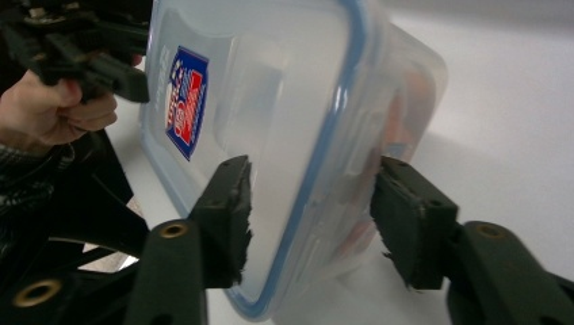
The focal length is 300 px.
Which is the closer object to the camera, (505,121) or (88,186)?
(505,121)

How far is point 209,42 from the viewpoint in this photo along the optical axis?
171 mm

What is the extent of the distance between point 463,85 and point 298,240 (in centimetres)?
13.5

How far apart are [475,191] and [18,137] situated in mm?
338

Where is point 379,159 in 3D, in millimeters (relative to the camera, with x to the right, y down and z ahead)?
(31, -1, 99)

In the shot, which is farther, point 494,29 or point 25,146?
point 25,146

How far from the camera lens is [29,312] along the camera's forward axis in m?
0.049

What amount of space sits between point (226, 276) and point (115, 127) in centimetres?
40.0

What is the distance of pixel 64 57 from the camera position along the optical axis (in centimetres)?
19.9

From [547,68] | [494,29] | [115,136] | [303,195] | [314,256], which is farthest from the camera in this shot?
[115,136]

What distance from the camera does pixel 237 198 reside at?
7.7cm

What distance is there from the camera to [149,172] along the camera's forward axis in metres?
0.307

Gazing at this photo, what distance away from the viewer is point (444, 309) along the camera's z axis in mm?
126

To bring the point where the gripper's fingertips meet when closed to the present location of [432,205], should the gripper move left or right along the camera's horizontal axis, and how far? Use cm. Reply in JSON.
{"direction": "right", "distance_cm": 2.6}

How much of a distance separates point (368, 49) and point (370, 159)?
34 mm

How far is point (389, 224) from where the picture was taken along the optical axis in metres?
0.087

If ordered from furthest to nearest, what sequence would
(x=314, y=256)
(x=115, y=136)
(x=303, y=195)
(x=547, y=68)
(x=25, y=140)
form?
1. (x=115, y=136)
2. (x=25, y=140)
3. (x=547, y=68)
4. (x=314, y=256)
5. (x=303, y=195)

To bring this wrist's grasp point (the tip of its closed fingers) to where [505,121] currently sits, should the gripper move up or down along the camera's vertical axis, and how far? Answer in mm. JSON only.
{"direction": "up", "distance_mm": 27}

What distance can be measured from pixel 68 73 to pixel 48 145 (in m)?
0.112

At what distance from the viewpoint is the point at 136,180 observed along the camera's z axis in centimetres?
31.5

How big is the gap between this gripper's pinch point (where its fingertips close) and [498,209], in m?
0.089

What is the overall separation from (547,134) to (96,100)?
295mm

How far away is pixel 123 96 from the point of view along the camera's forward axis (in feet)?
0.647

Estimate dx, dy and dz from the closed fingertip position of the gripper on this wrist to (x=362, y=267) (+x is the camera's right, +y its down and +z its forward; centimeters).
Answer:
(3.1, 4.8, 4.1)

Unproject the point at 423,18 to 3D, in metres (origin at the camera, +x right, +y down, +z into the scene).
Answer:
(0.092, -0.097, 0.196)

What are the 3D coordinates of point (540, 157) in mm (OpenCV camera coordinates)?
(113, -2, 130)

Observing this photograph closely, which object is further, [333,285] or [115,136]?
[115,136]
